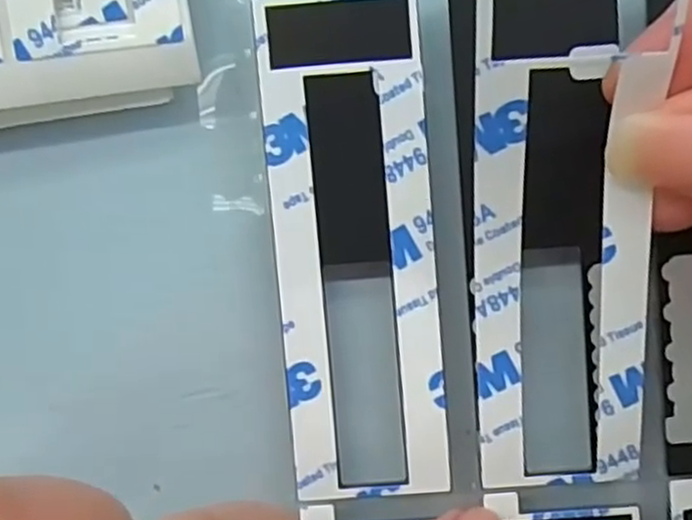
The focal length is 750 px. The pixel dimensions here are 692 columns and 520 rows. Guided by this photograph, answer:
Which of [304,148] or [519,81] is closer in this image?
[519,81]

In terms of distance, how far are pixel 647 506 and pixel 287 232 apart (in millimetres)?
80

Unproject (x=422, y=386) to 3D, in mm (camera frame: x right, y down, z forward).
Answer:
(14, 22, 132)

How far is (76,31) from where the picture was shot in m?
0.12

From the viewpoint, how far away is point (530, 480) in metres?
0.13

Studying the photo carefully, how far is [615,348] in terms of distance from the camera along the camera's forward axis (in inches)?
4.91

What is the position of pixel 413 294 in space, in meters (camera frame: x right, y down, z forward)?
(0.012, 0.006, 0.130)

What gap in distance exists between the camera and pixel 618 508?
0.442 ft

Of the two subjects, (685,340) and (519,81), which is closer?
(519,81)

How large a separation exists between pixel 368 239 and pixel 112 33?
0.178 feet

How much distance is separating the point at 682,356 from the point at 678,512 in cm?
2.8

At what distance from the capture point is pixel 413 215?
128 mm

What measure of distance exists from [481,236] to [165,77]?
0.192 feet

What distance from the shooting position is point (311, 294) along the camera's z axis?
0.13m

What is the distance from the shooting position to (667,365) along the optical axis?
0.430 ft

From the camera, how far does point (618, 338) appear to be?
0.407ft

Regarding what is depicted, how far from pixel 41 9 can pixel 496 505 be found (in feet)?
0.37

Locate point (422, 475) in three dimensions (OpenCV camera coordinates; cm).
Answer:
(1.4, 3.8, 13.5)

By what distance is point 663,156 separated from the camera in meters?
0.11

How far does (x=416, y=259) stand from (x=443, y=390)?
2.4cm
